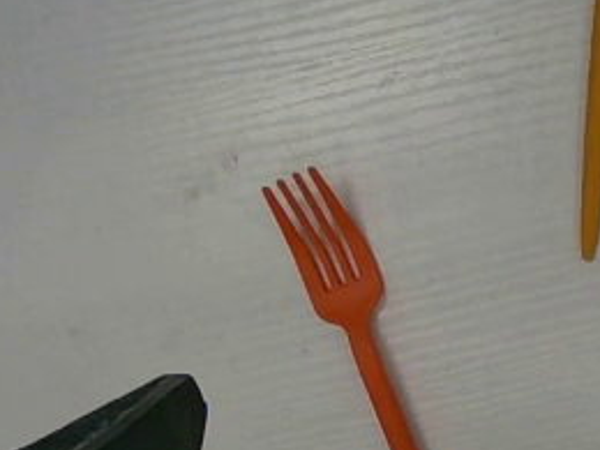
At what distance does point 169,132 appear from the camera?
291 millimetres

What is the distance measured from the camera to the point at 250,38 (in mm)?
283

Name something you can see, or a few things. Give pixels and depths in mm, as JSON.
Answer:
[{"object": "red-orange fork", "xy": [388, 432], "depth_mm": 265}]

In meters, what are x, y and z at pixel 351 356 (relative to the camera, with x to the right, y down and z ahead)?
(0.016, 0.040, 0.273)

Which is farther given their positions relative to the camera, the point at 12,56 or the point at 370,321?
the point at 12,56

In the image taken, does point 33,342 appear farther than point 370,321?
Yes

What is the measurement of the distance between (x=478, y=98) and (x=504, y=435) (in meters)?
0.100

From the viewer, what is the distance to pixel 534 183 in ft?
0.846

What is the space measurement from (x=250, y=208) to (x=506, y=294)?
0.270 feet

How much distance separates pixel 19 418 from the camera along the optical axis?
0.999 feet

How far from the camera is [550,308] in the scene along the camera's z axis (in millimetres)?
256

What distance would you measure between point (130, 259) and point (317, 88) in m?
0.079

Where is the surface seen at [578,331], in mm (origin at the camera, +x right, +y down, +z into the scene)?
(81, 31, 253)

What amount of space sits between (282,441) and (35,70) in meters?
0.140

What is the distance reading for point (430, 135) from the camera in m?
0.267

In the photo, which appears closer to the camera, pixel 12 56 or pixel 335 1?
pixel 335 1

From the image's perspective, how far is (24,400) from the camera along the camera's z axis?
304mm

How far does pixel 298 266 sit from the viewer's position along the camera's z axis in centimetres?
27.4
